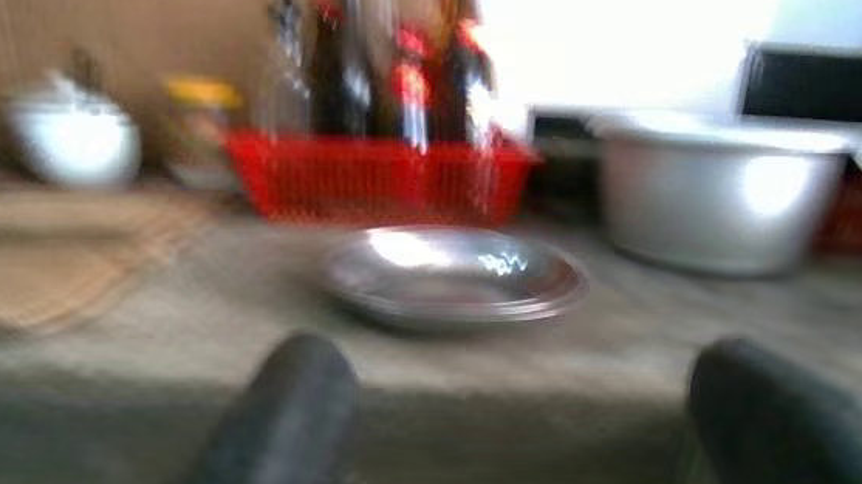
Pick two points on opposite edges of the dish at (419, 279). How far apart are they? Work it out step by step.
Physical span: about 17.3 cm
Opposite edges: (325, 279), (585, 279)
Span in pixels = 585 - 325 = 260 px
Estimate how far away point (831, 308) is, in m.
0.50
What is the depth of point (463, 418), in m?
0.34
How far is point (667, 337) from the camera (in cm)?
41.6
